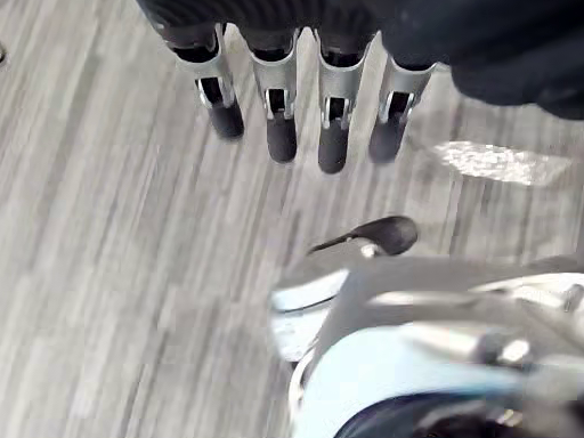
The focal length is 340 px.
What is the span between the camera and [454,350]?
132 millimetres

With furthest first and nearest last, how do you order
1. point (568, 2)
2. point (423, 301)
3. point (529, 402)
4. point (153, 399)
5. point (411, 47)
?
point (153, 399) → point (423, 301) → point (529, 402) → point (411, 47) → point (568, 2)

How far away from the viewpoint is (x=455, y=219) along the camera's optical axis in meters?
0.575

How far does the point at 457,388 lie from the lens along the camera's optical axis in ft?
0.407

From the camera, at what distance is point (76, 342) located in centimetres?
65.9

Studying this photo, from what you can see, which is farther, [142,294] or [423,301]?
[142,294]

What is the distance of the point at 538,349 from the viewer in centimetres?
12.3

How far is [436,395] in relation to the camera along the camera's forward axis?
0.414ft

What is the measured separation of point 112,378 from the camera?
0.641 metres

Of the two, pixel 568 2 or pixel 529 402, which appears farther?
pixel 529 402

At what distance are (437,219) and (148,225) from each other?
0.522 metres

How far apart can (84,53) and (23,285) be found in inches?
18.76

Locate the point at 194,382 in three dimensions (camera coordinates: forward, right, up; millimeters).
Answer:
(617, -166, -281)

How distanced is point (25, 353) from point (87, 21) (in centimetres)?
66.7

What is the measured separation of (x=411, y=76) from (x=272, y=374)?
56.8 centimetres

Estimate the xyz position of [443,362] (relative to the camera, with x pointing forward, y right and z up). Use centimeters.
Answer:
(13.1, 5.8, -5.5)

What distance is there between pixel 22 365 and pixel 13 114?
1.619ft

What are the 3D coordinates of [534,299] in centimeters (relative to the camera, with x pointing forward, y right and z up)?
(14.4, 10.5, -3.5)

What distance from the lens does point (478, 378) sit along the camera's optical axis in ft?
0.404

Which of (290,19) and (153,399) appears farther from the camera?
(153,399)

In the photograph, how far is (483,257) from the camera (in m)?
0.562

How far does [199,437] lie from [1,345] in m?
0.411

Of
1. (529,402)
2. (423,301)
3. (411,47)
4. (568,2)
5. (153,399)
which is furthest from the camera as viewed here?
(153,399)
